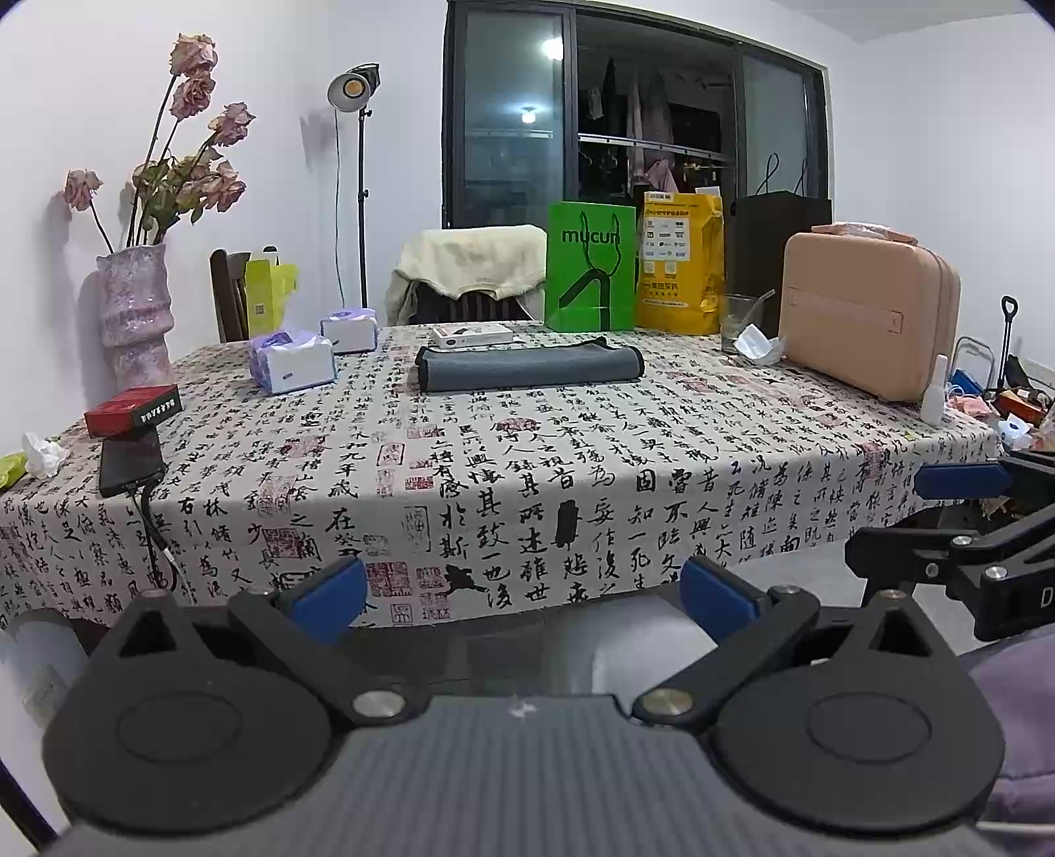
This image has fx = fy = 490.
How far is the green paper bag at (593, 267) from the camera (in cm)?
100.2
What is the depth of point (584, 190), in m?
3.064
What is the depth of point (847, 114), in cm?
208.4
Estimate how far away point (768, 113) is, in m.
2.205
